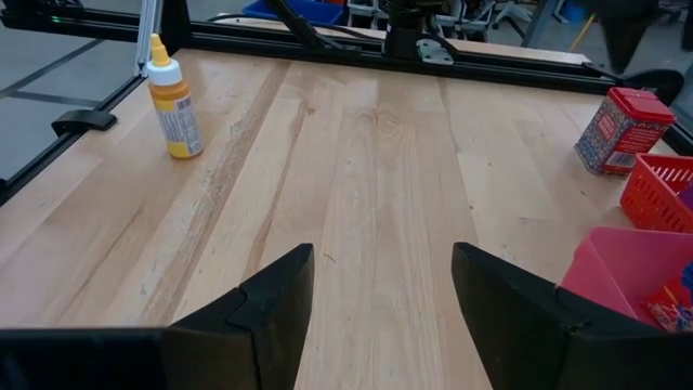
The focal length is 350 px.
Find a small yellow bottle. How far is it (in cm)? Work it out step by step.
Position in the image: (169, 90)
Opposite edges: (152, 35), (190, 157)
Size in the image = √((190 - 152)² + (157 - 35)²) = 128 px
Physical size ≈ 11.7 cm
Depth = focal length · physical size / size in the image = 350 · 11.7 / 128 = 32.0 cm
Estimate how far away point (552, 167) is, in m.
0.410
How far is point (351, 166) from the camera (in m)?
0.381
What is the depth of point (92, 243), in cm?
28.0
